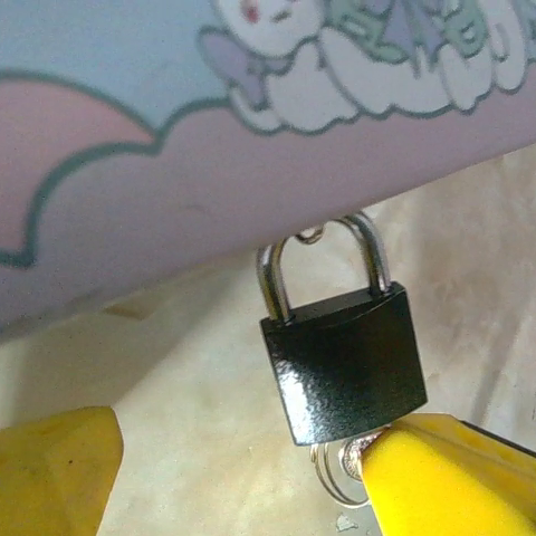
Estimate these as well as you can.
Question: What's the camera's distance to the padlock? (in inches) No need to be exact. Return JSON.
Answer: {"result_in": 4}

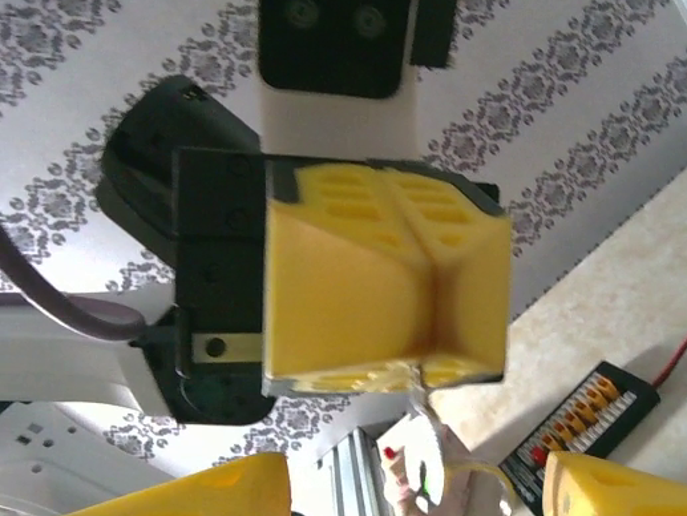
Question: What's the camera's distance to the black connector board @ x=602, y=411? (in inches) No need to be exact. Return JSON.
Answer: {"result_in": 17}

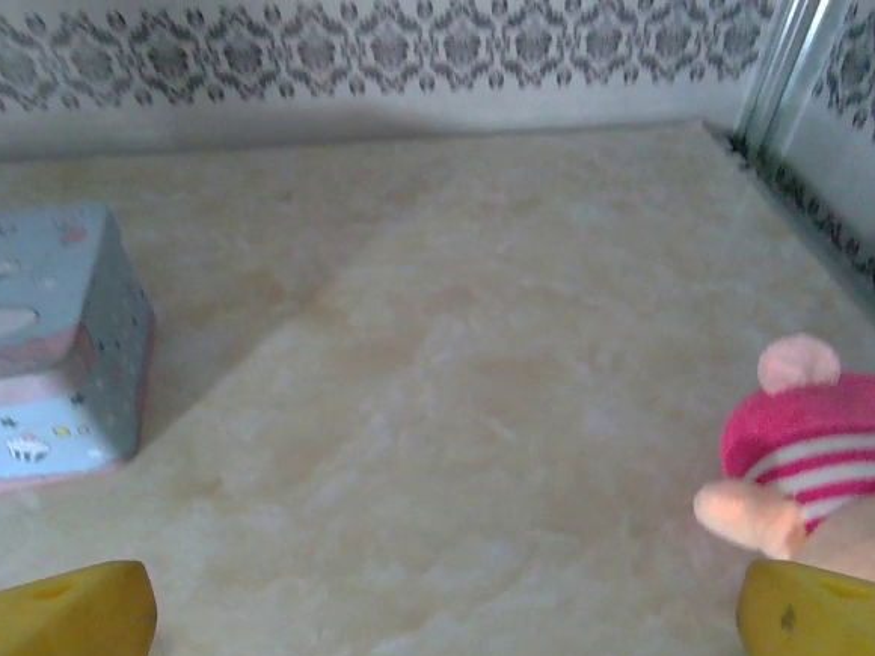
Question: What's the camera's distance to the pastel-blue cartoon box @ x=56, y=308? (in inches) No need to be exact. Return JSON.
Answer: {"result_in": 10}

